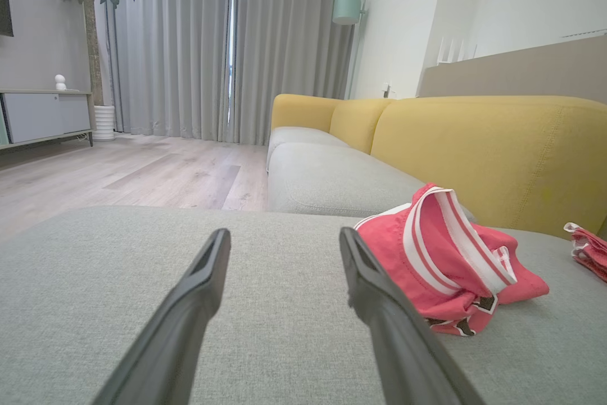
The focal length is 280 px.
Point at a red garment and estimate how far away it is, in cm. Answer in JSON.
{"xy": [447, 257], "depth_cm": 24.8}
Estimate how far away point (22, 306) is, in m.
0.247
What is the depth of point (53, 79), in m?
2.447
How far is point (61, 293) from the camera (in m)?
0.267
